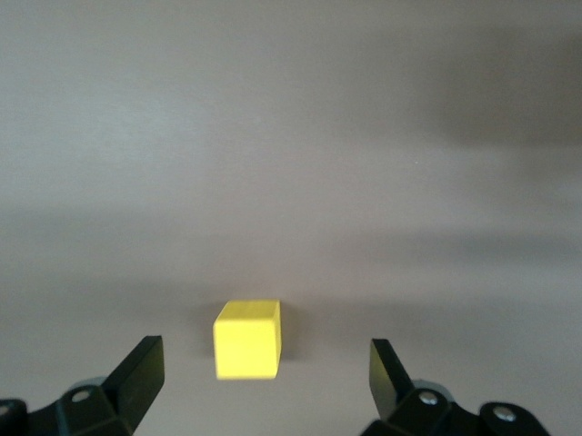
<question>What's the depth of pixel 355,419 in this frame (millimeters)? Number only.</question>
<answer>339</answer>
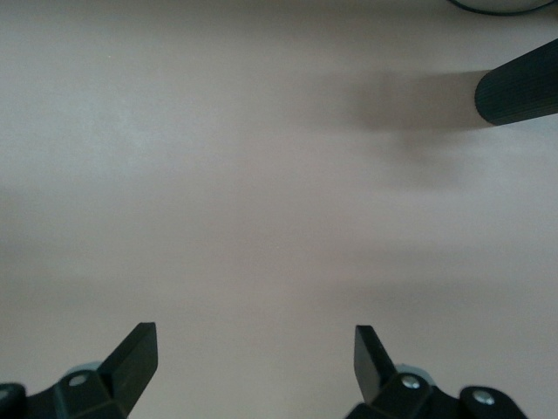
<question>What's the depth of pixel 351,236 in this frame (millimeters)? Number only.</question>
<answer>595</answer>
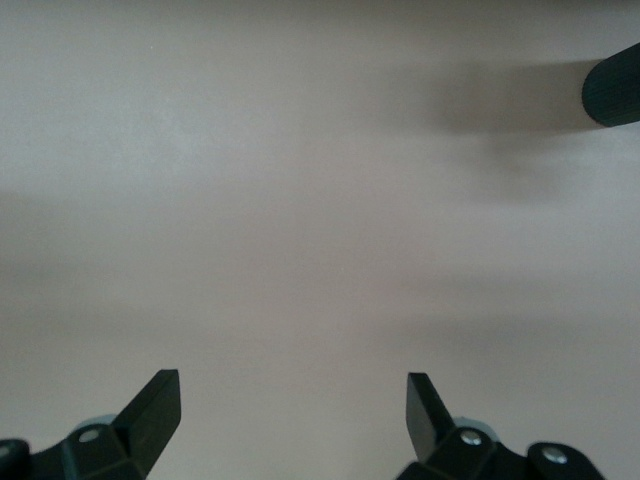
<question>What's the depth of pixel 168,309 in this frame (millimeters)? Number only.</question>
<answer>600</answer>
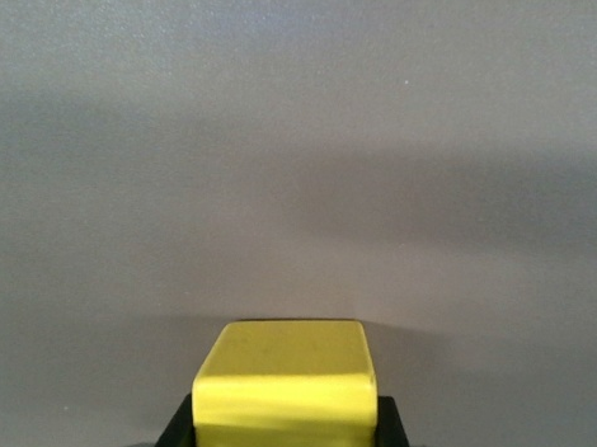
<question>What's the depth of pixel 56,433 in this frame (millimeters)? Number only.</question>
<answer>202</answer>
